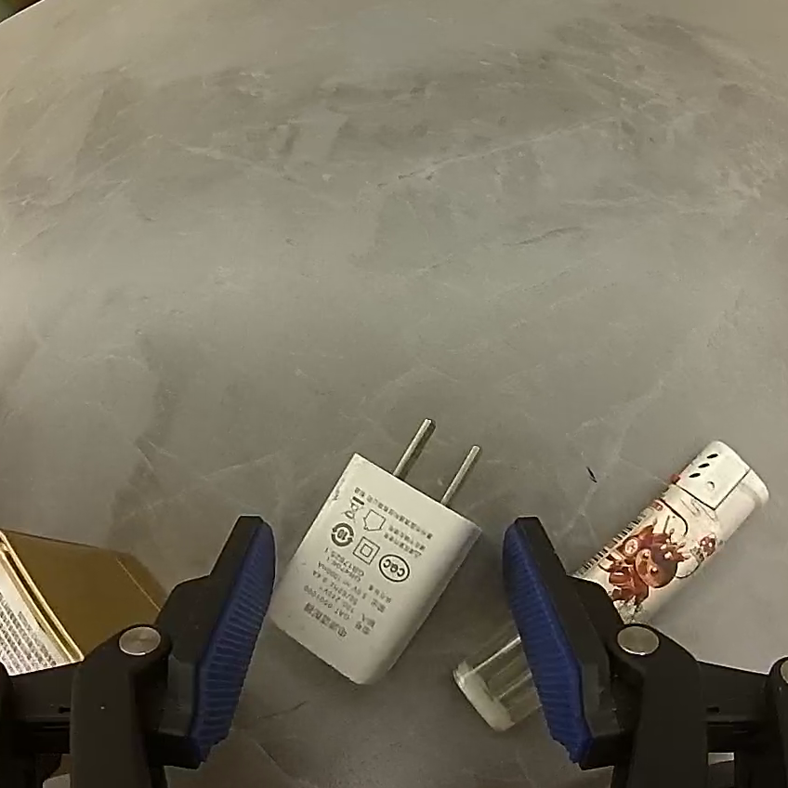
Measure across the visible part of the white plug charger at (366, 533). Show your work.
Real span ~ 3.1 cm
Opposite edges: (322, 506), (447, 583)
Apparent span = sqrt((447 - 322)**2 + (583 - 506)**2) = 147 px
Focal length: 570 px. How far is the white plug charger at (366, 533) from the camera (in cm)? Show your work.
Distance = focal length * real span / apparent span = 570 * 3.1 / 147 = 12.0 cm
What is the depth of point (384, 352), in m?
0.152
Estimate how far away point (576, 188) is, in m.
0.155
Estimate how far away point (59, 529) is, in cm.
16.0
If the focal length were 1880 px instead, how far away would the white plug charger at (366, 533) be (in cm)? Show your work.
Distance = focal length * real span / apparent span = 1880 * 3.1 / 147 = 39.6 cm
